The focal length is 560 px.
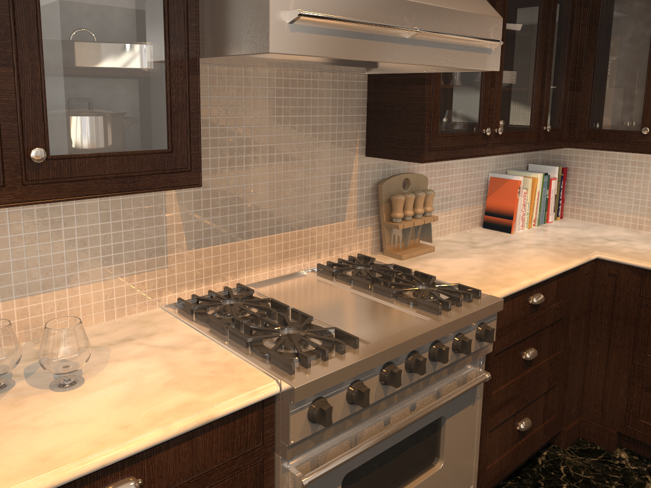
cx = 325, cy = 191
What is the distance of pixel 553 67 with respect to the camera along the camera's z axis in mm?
2699

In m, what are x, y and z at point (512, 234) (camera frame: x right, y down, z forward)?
(0.94, 0.22, 2.83)

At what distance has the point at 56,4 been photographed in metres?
1.20

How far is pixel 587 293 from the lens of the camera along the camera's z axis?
2537 mm

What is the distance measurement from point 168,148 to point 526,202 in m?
2.09

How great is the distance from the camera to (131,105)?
1340mm

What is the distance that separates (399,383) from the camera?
60.0 inches

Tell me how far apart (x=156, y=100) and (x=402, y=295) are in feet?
3.35

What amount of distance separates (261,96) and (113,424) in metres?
1.15

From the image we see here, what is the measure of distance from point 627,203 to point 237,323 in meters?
2.34

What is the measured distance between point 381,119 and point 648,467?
1925 mm

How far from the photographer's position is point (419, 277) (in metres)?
2.09

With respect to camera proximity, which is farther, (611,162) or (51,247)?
(611,162)

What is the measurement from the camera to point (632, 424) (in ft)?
8.23

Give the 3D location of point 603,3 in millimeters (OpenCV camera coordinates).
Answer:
(1344, -907, 2712)

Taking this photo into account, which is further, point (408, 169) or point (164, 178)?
point (408, 169)

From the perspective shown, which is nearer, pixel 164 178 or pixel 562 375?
pixel 164 178

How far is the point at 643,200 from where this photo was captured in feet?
9.64

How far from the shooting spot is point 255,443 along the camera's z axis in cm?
133

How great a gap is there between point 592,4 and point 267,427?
2498mm

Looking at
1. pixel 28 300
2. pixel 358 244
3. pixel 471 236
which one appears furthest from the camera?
pixel 471 236

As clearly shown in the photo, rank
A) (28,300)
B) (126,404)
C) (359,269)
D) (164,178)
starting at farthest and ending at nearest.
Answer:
(359,269) > (28,300) > (164,178) > (126,404)

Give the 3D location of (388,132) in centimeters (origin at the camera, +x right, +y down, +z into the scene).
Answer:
(25, -23, 222)
